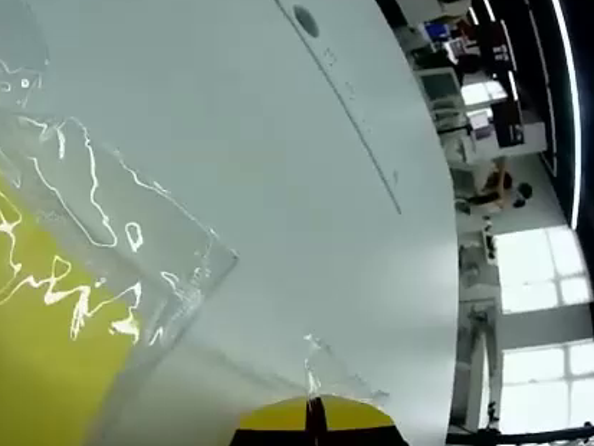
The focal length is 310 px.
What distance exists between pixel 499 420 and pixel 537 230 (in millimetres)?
3453

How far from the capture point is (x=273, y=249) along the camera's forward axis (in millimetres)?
165

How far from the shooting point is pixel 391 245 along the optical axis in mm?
317

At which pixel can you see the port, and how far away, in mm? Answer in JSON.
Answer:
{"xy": [307, 19], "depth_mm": 260}

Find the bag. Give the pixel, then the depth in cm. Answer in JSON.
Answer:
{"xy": [122, 240], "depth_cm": 9.6}

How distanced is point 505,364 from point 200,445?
4.966m

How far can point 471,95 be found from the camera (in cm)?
504.2

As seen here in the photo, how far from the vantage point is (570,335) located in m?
2.959

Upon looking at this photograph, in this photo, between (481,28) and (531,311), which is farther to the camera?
(531,311)

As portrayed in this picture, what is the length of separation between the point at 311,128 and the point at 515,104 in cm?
352.3

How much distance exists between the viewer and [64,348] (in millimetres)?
68

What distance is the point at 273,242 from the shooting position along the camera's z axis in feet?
0.544

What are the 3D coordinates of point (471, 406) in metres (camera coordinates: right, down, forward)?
(1.090, 1.129, 1.424)

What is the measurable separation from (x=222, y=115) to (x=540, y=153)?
7.699 m

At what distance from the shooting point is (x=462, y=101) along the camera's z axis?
2.133m

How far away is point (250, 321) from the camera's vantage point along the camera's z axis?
0.140 meters

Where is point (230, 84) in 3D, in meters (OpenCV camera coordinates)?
(-0.038, -0.080, 0.159)

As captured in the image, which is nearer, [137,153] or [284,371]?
[137,153]
